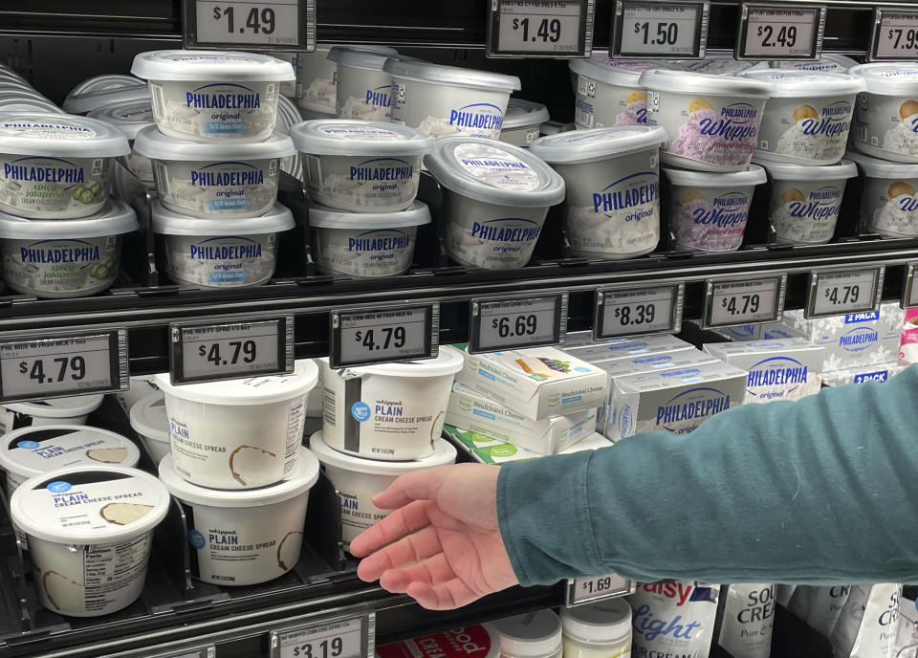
**Question:** Along the viewing direction, how far away is the tub lid at pixel (247, 386)? Roughly is fine.
**Answer:** Roughly 115 cm.

**Question:** Along the viewing direction, how far away is the cream cheese tub at pixel (237, 427)? Roughly is fine.
**Answer:** Roughly 115 cm.

**Question:** Along the viewing direction, how far away is point (589, 527)? Roughly is fine.
**Answer:** Roughly 91 cm.

